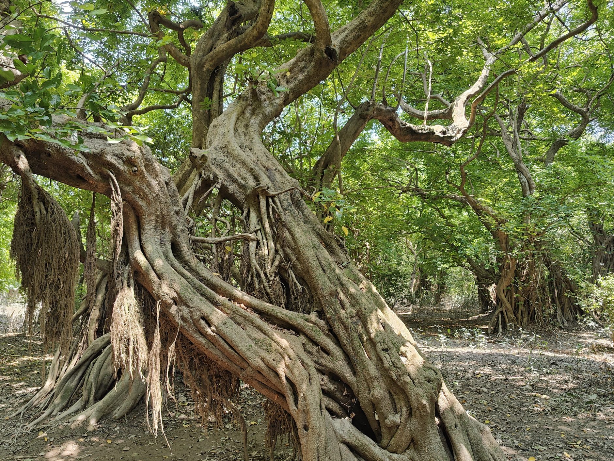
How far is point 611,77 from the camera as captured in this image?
31.7 feet

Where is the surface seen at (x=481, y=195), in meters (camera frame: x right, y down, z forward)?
(5.00, -0.99, 11.46)

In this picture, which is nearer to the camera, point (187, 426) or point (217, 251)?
point (217, 251)

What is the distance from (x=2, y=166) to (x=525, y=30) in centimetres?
1093

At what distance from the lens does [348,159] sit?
890 cm

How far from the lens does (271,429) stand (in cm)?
355

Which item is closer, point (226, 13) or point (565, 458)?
point (565, 458)

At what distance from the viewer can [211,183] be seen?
4265 millimetres

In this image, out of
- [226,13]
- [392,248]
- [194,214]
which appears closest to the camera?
[194,214]

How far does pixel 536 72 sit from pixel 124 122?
7.07 metres

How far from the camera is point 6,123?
2.33 metres

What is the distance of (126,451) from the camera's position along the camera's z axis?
4524 millimetres

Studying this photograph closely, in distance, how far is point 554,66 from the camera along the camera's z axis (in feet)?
31.9

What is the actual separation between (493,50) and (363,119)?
426cm

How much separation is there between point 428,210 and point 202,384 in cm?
1079

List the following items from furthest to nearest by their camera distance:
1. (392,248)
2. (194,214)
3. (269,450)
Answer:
(392,248) → (194,214) → (269,450)

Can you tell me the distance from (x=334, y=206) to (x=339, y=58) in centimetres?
225

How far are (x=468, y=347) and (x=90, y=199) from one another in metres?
8.78

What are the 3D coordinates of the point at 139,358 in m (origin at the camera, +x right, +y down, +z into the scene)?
(-1.22, 0.93, 2.88)

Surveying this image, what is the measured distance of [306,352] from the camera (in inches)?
126

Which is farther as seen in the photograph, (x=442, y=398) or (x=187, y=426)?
(x=187, y=426)

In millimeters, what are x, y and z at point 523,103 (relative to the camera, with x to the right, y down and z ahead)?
(5590, -3274, 10342)

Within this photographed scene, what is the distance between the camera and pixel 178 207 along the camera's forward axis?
11.7 feet
